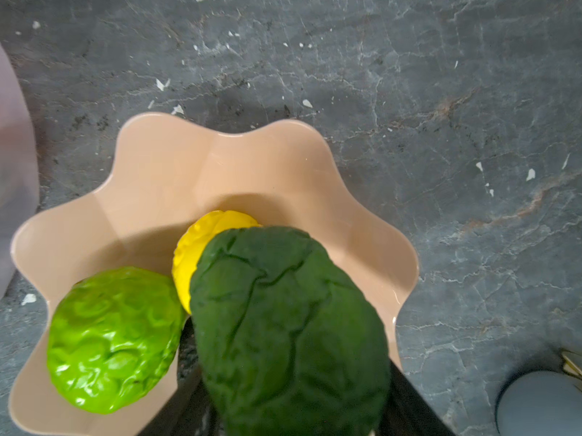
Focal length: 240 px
From the camera's point of view, is the point at (23, 174) more than 47 cm away? True or false?

false

I'd like to know how much farther the point at (376, 111) is than the point at (150, 134) from where the camera is. Answer in centimeters.

~6.1 cm

Please report the distance between the lens and the point at (440, 228). Answer in centimeters.

~21.4 cm

Is the point at (299, 23) nearer the camera than the point at (361, 248) is? True or false?

false

From the camera, how far is the point at (35, 311)? Answer in centimeters.

~21.9 cm

